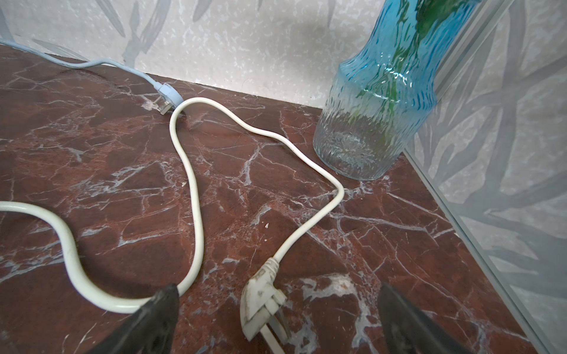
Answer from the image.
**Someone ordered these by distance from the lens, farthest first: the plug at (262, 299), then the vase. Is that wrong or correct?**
Wrong

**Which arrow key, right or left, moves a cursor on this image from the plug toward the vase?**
Right

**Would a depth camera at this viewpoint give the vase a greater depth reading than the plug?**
Yes

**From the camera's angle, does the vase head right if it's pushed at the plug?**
No

